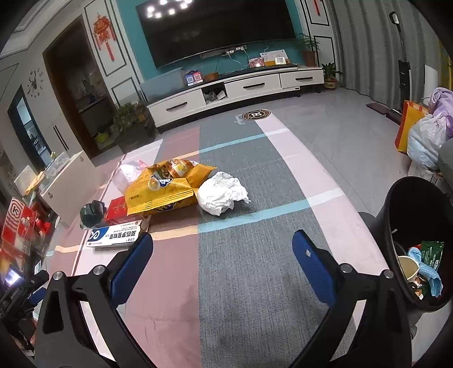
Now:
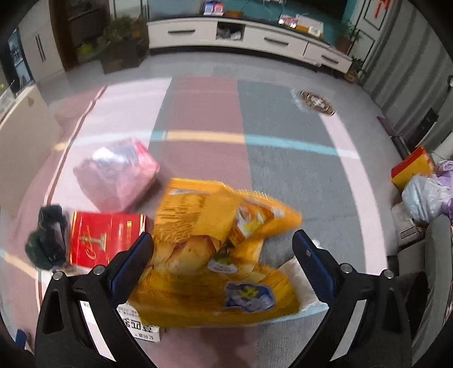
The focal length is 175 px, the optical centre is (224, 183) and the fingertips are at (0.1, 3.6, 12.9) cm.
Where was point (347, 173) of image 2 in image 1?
[272, 141]
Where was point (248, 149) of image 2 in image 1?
[200, 155]
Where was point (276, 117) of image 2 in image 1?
[220, 134]
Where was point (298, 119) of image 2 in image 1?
[237, 129]
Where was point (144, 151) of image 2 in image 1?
[143, 163]
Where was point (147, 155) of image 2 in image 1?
[144, 164]
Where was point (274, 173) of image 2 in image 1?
[213, 159]
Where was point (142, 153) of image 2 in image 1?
[142, 164]
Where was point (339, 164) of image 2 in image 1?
[266, 140]
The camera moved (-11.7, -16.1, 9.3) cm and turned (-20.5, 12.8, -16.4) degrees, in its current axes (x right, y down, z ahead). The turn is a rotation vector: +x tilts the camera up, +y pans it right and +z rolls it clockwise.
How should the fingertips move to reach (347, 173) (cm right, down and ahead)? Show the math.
In image 1: (272, 141)
Lens distortion: too large to triangulate
Depth: about 20.9 cm
Right of the camera: about 17.9 cm
Down from the camera: about -1.6 cm
From the fingertips = (right, down, depth) - fingertips = (17.9, -1.6, 20.9) - (0.1, 3.6, 12.9) = (17.8, -5.2, 8.0) cm
Between the fingers? no
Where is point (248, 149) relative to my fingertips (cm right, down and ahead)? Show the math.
In image 1: (200, 155)
Lens distortion: small
With the camera's turn undone = (200, 155) rotated by (20.5, -12.8, 16.4) degrees = (173, 67)
Shift in y = 67 - 149 = -82 px
Pixels from centre = 67 - 183 = -116 px
Depth = (focal length * move down - pixels from centre * move ahead) / shift = (175 * (-16.1) - (-116) * 9.3) / (-82) = (-2817.5 - (-1078.8)) / (-82) = -1738.7 / (-82) = 21.2 cm
Right of the camera: about 3.0 cm
Down from the camera: about -4.3 cm
From the fingertips = (right, down, depth) - fingertips = (3.0, -4.3, 21.2) - (0.1, 3.6, 12.9) = (2.9, -7.9, 8.3) cm
Between the fingers? no
